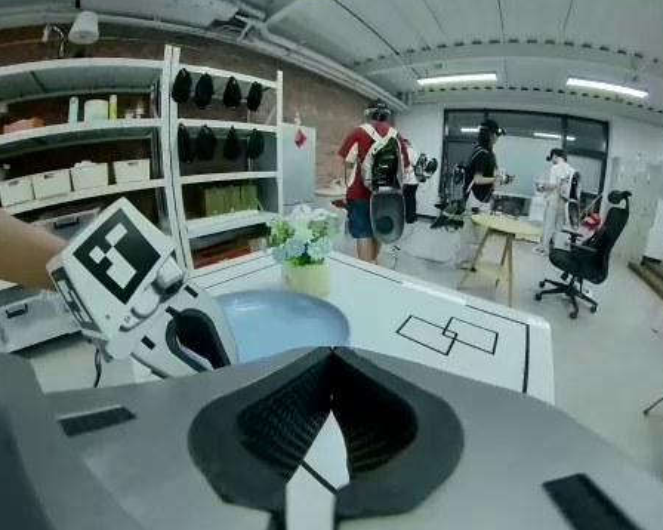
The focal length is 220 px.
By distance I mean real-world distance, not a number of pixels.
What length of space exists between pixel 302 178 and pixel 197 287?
7.778 feet

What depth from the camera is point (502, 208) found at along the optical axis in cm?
379.7

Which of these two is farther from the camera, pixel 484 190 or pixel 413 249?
pixel 413 249

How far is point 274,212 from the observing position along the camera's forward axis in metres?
2.265

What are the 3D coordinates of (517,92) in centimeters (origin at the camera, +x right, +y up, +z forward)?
(364.1, 321.3, 281.7)

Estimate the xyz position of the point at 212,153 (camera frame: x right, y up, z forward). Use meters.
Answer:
(-0.926, 0.841, 1.479)

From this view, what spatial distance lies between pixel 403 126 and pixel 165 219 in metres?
5.286

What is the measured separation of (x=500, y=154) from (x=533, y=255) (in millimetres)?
2307

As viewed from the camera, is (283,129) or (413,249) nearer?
(283,129)

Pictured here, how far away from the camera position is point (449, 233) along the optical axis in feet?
13.010

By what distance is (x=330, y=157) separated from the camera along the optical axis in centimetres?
345.6

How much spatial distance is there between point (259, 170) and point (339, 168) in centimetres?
187.6

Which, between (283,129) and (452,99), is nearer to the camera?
(283,129)

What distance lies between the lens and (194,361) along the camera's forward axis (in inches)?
7.47

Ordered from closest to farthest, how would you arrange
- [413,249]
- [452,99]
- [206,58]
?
[206,58] → [413,249] → [452,99]

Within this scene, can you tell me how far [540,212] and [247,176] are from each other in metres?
5.055

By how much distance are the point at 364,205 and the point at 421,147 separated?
13.227 ft

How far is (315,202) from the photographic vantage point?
9.392ft

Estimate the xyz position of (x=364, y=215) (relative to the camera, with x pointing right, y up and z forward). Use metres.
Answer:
(0.290, 0.428, 1.899)

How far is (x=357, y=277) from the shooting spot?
1.922ft

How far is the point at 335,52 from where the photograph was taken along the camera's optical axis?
8.481ft

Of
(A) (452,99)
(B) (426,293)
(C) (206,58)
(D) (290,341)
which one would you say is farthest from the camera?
(A) (452,99)

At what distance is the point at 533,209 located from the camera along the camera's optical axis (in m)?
3.423
